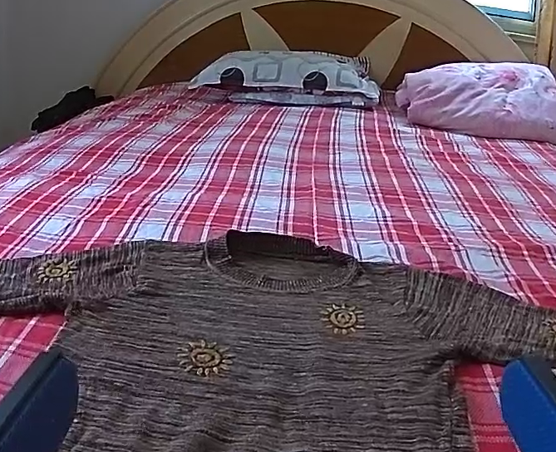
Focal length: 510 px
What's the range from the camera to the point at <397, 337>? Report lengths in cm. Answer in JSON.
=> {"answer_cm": 52.9}
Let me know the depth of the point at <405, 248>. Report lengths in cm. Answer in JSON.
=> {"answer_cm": 72.7}
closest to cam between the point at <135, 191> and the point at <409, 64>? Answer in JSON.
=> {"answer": "point at <135, 191>"}
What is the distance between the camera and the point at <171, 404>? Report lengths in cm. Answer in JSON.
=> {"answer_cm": 43.2}
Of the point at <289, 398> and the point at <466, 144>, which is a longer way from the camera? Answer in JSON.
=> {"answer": "point at <466, 144>"}
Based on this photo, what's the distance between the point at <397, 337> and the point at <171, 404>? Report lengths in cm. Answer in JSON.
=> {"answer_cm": 24.6}
